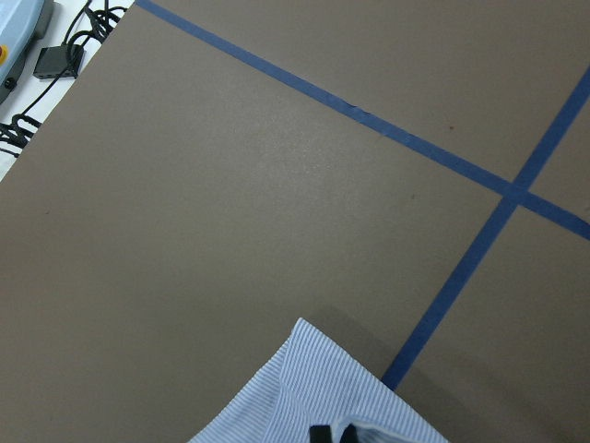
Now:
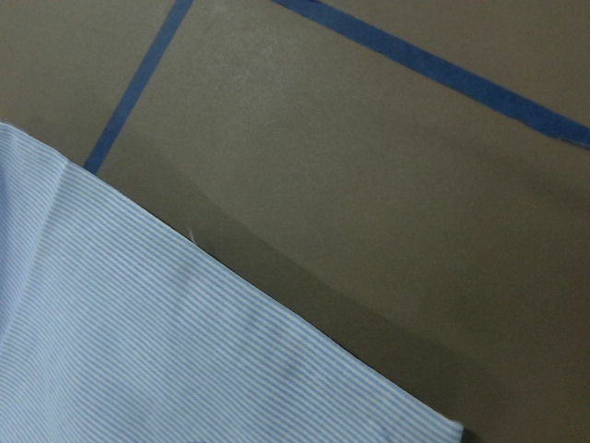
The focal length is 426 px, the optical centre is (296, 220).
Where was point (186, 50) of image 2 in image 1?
[498, 271]
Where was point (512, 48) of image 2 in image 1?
out of view
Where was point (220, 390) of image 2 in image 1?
out of view
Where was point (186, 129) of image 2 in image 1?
[505, 347]
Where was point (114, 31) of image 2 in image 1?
[415, 242]
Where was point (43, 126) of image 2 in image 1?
[338, 320]
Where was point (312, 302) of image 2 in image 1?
out of view
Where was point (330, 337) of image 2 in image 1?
out of view
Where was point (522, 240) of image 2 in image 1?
out of view
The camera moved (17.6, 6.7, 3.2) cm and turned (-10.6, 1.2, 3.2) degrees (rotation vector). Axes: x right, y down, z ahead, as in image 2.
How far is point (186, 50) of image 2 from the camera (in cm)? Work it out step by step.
In image 1: (498, 271)
Lens distortion: small
Corrected for the turn = (498, 271) rotated by (10.6, -1.2, -3.2) degrees = (487, 181)
Parallax in x = 487 - 186 = 301 px
Pixels from centre = 487 - 296 = 191 px
Depth = (focal length * move right - pixels from centre * move ahead) / parallax = (426 * 17.6 - 191 * 3.2) / 301 = (7497.6 - 611.2) / 301 = 6886.4 / 301 = 22.9 cm
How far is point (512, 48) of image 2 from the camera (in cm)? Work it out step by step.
In image 1: out of view, so can't triangulate
Depth by eye: about 17.9 cm
